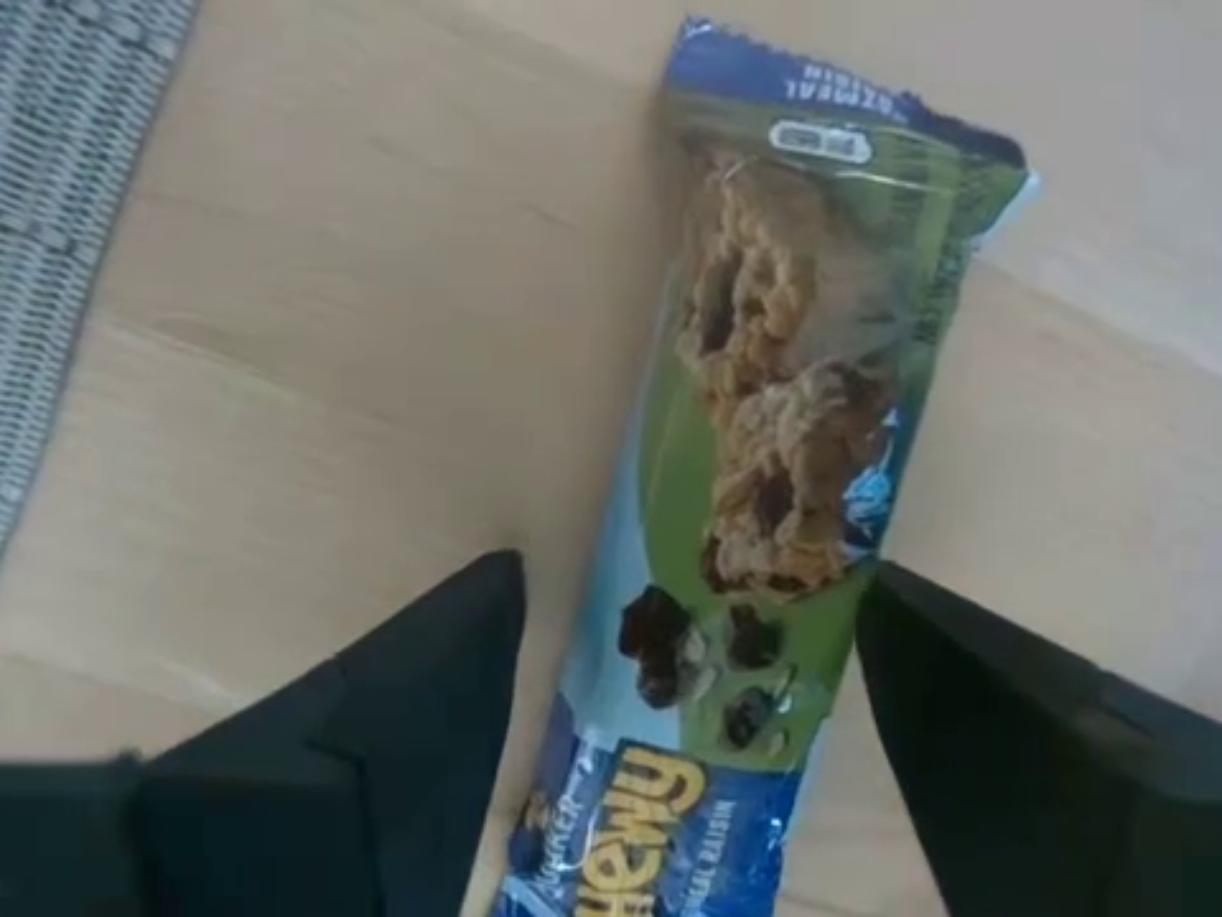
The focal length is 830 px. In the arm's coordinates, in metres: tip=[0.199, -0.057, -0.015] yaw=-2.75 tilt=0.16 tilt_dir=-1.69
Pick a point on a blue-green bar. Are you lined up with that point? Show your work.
Blue-green bar: pixel (777, 485)
Where the gripper would land: (688, 600)
Offset right in the picture ≈ 0.005 m
Offset up in the picture ≈ 0.021 m
Picture right, in the arm's axes = (cos(yaw), sin(yaw)) = (cos(-2.75), sin(-2.75)) = (-0.924, -0.382)
Picture up, in the arm's axes = (-sin(yaw), cos(yaw)) = (0.382, -0.924)
Move = offset right × picture right + offset up × picture up = 0.005 × (-0.924, -0.382) + 0.021 × (0.382, -0.924) = (0.003, -0.021) m
Target = tip + move = (0.199, -0.057) + (0.003, -0.021) = (0.202, -0.078) m
Distance to move = √(0.003² + (-0.021)²) = 0.021 m
Lined up (within 0.02 m)? 0.021 ≥ 0.02, so no
